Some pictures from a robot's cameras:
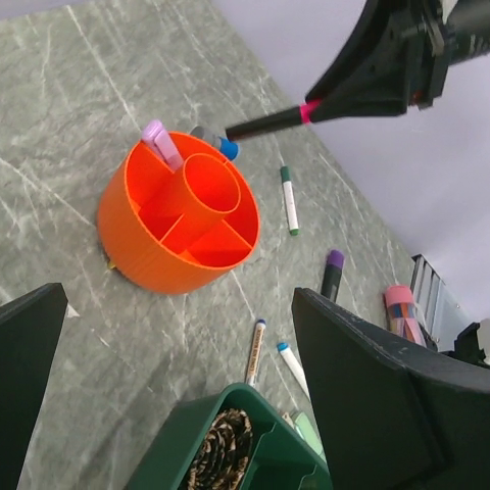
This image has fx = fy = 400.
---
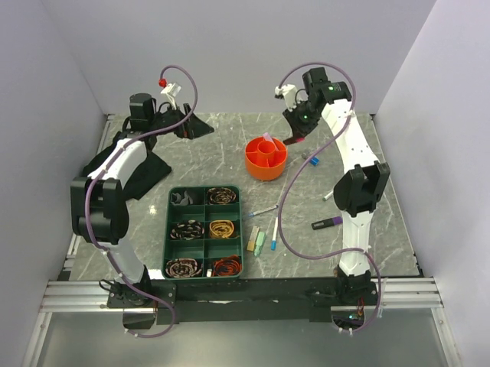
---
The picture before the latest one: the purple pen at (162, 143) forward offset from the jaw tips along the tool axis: 0.22 m
